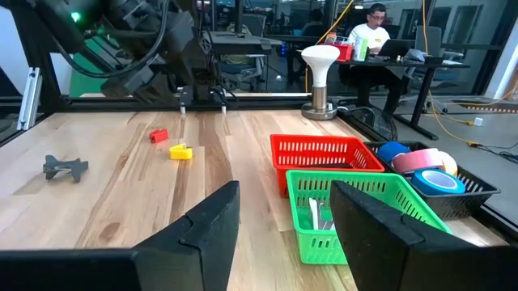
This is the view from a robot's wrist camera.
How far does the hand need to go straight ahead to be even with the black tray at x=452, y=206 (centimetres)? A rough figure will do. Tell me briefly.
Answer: 19cm more.
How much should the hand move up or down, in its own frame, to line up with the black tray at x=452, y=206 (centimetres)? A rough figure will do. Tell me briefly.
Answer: Estimate: 13cm down.
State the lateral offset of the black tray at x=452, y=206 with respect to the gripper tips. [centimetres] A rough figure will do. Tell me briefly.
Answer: That's 23cm right.
